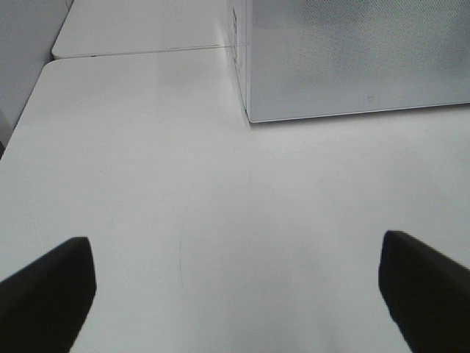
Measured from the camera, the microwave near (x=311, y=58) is 18.6 in away.
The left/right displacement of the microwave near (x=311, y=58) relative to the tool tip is 4.2 in to the right.
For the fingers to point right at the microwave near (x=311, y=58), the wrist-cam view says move up.
